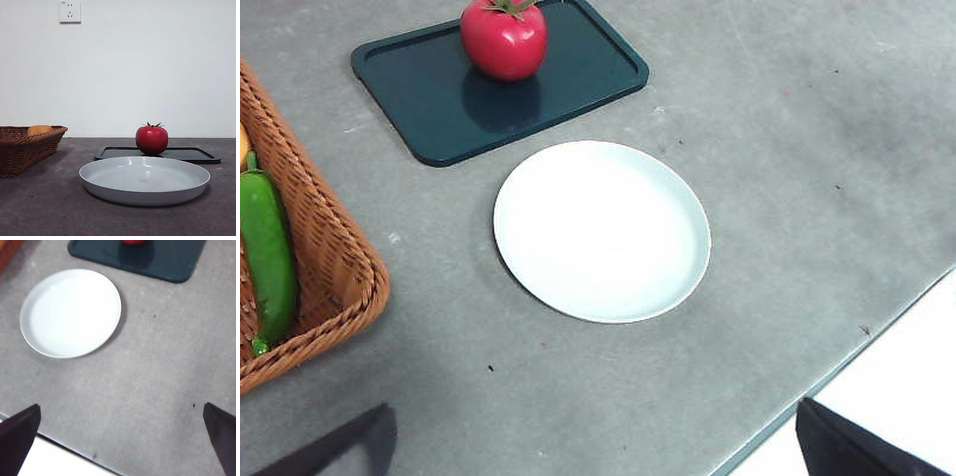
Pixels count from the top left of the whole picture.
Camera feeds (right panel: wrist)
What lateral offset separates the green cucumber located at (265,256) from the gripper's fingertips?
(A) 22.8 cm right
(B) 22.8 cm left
(B)
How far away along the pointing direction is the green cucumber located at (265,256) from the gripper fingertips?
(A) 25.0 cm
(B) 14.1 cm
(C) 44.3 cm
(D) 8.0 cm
(A)
